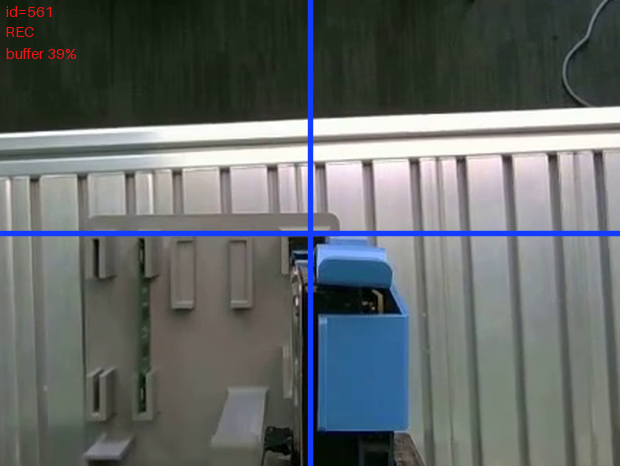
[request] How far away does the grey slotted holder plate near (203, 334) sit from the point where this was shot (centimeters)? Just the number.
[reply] 46.9
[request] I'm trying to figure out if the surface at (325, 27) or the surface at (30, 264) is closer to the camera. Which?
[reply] surface at (30, 264)
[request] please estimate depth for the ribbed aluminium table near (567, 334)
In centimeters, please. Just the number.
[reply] 49.1
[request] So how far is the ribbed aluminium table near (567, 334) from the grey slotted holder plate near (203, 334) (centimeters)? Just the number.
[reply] 30.5
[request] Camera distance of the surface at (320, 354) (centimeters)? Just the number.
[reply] 12.2
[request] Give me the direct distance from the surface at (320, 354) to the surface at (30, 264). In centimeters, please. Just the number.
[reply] 42.1
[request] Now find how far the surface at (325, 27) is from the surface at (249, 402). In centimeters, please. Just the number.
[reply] 104.9
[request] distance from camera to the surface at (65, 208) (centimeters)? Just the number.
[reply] 47.4
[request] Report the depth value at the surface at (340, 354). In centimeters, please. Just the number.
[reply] 12.0
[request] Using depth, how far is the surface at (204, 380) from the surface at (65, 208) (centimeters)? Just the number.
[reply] 18.3
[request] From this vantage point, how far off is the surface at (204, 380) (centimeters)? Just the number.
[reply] 47.1
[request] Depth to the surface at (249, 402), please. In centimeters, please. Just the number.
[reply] 43.5
